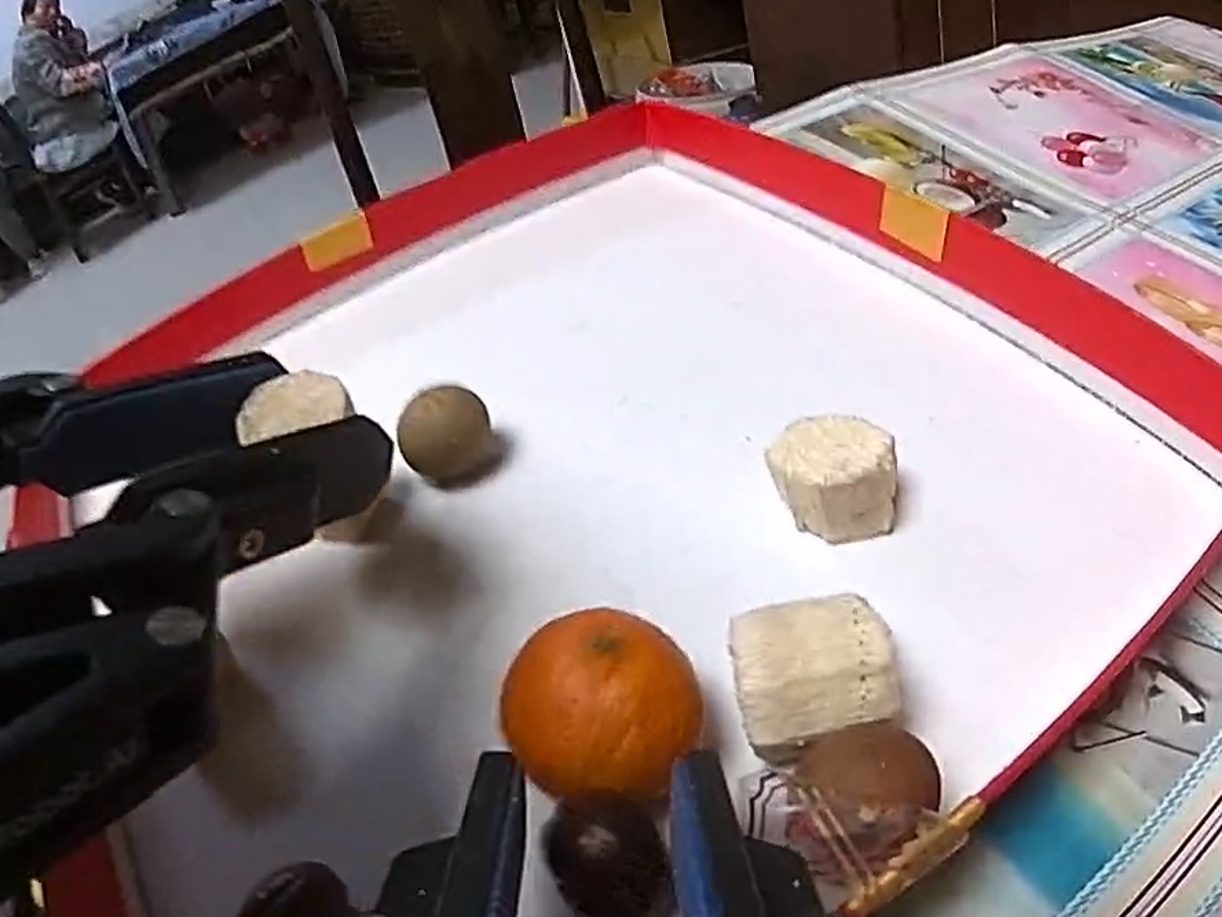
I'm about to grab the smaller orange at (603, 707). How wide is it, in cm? around 3.3cm
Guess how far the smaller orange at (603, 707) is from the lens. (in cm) around 12.9cm
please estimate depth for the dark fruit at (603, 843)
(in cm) around 12.0cm
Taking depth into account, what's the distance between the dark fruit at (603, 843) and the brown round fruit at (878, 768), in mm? around 42mm
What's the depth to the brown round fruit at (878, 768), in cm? around 11.6cm
